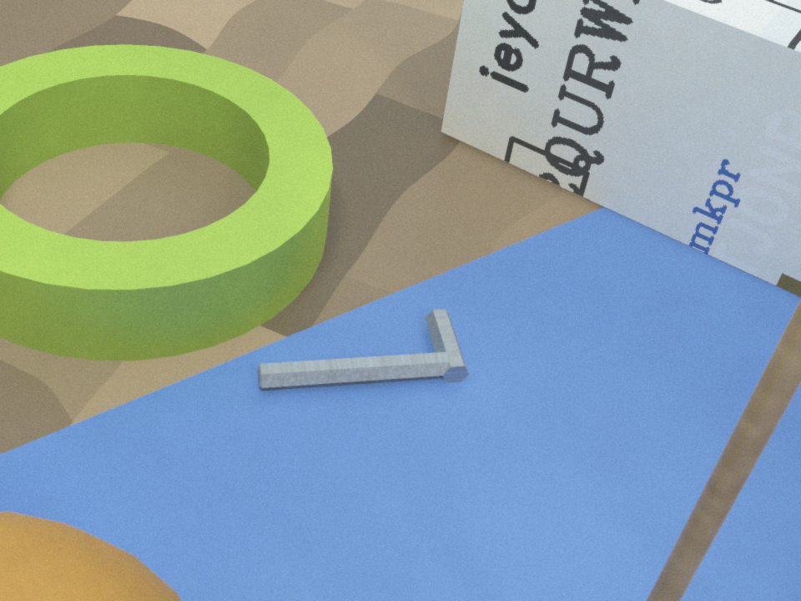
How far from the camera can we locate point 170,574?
0.724ft

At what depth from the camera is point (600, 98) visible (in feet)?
1.024

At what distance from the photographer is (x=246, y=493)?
23.8cm

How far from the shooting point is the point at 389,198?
1.065 ft

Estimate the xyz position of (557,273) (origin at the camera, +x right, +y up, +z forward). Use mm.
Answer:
(45, 8, 307)

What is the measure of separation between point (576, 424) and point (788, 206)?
92mm

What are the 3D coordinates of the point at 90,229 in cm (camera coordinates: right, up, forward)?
(-8.7, 2.0, 29.8)

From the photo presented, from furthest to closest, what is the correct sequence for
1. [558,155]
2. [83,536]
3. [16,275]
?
[558,155]
[16,275]
[83,536]

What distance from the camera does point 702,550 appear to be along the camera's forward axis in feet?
0.504

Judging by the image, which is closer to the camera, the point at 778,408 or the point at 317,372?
the point at 778,408

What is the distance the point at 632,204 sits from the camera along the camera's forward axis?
1.069 feet

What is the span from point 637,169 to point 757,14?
56 millimetres

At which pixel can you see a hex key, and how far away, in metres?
[375, 366], 0.263 metres

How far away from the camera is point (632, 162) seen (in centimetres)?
31.8

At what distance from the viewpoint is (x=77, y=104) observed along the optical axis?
0.313m

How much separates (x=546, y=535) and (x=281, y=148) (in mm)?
128

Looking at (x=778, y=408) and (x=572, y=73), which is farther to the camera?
(x=572, y=73)

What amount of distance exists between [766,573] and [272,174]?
0.517 feet
